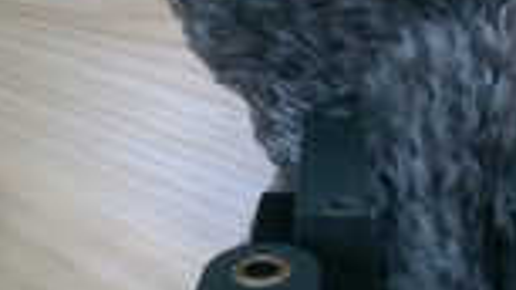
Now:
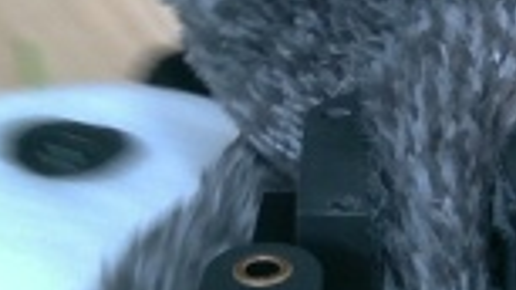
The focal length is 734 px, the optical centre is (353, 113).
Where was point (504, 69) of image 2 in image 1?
moved
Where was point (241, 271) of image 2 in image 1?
on the gripper
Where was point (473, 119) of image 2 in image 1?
moved
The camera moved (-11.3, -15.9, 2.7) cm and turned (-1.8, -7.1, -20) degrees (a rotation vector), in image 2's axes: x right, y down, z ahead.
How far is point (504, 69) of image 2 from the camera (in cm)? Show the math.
In image 1: it moved, so can't triangulate
Depth by eye ≈ 9.0 cm
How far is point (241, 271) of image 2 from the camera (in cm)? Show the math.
In image 1: it moves with the camera, so can't triangulate
Depth by eye ≈ 7.2 cm
